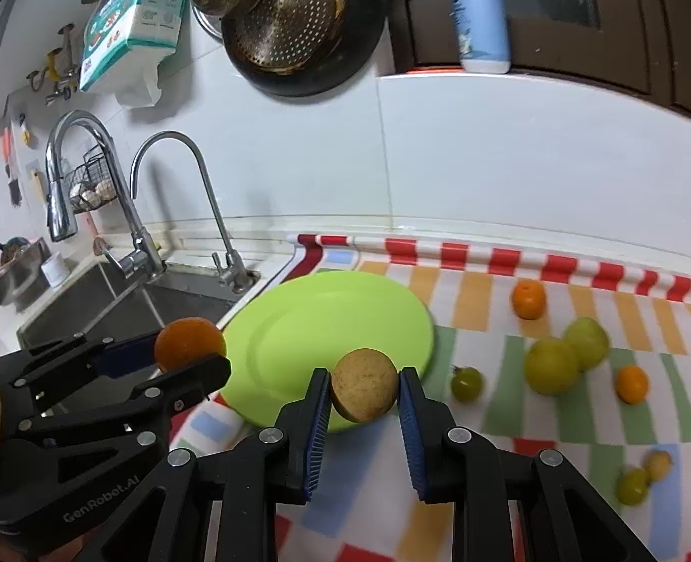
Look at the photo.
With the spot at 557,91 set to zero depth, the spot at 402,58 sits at 10.6 centimetres.
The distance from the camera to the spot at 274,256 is 50.7 centimetres.
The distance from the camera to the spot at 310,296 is 37.2 centimetres.
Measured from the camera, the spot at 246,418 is 23.1 centimetres away.
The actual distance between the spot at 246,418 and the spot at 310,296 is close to 17.5 centimetres.
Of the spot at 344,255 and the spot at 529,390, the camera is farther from the spot at 344,255.
